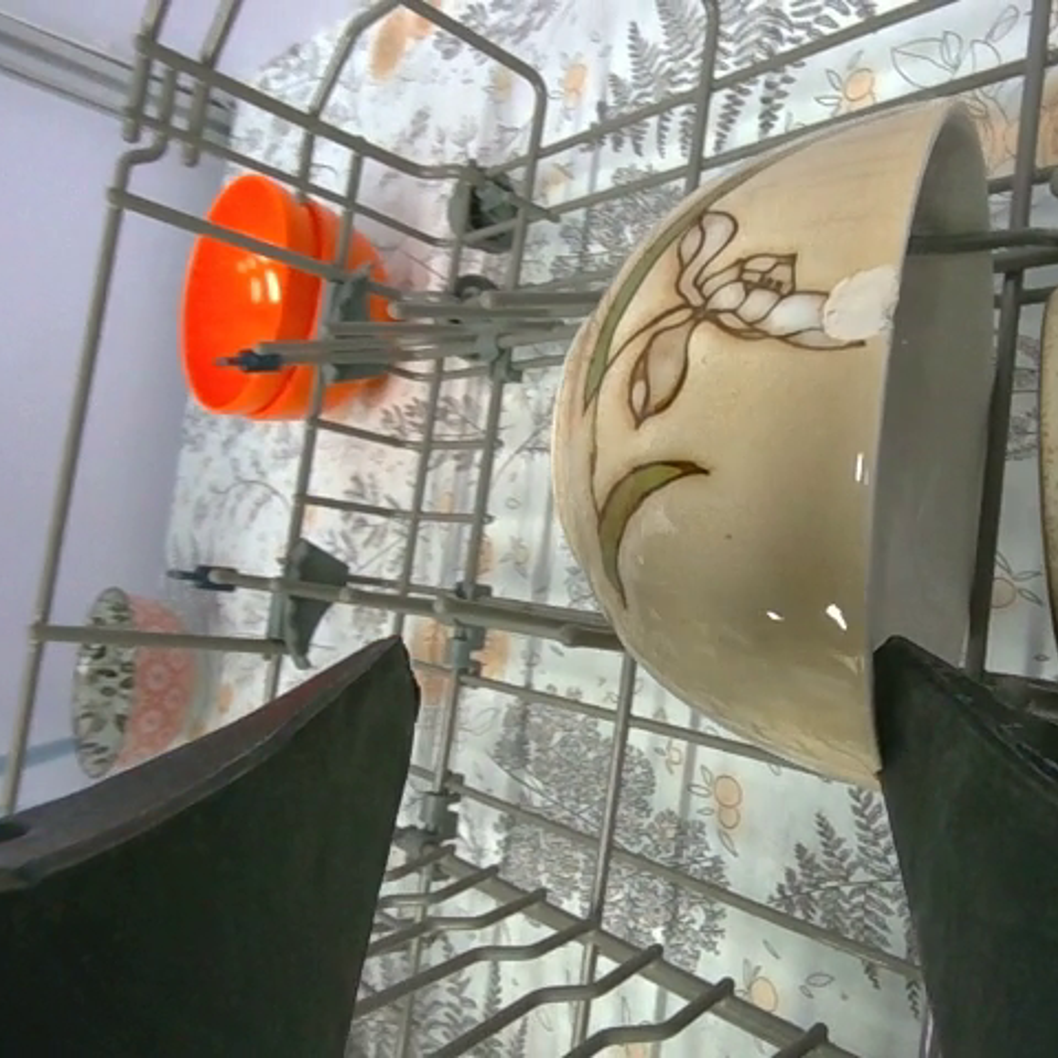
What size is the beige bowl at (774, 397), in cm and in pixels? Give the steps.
Real size ≈ 9.1 cm
Edge pixels: (740, 733), (799, 143)
Size in pixels = sqrt((799 - 740)^2 + (733 - 143)^2) = 593 px
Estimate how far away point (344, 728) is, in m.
0.12
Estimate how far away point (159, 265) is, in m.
0.73
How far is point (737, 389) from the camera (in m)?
0.13
